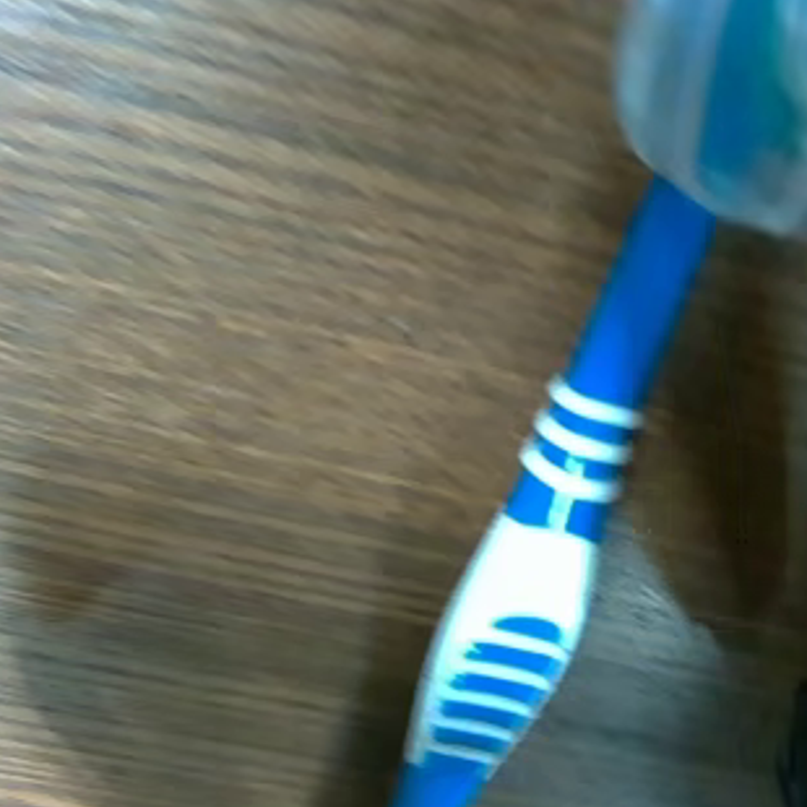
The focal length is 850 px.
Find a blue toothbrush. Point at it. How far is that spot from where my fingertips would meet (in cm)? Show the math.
Where the fingertips would meet: pixel (374, 720), depth ≈ 9.5 cm
Blue toothbrush: pixel (506, 639), depth ≈ 8.4 cm
Forward = object depth - fingertip depth = 8.4 - 9.5 = -1.1 cm
Right of the fingertips ≈ 1.3 cm
Down from the fingertips ≈ -1.2 cm
Straight-line distance = sqrt(forward^2 + right^2 + down^2) = sqrt((-1.1)^2 + 1.3^2 + (-1.2)^2) = 2.1 cm
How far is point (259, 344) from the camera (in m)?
0.083
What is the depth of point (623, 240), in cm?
7.7
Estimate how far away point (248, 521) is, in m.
0.094
